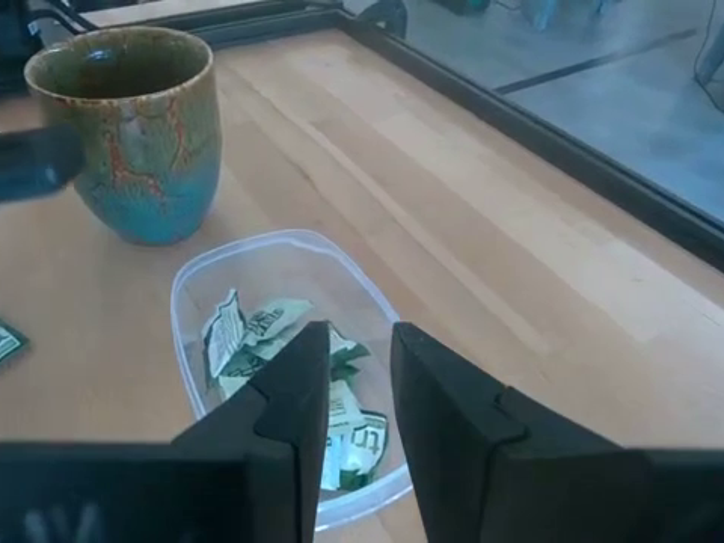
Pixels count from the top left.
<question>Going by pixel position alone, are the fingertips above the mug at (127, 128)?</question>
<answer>no</answer>
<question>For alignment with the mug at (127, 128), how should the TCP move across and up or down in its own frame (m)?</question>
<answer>left by 0.11 metres and up by 0.04 metres</answer>
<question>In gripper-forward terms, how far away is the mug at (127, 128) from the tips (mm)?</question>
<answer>158 millimetres</answer>
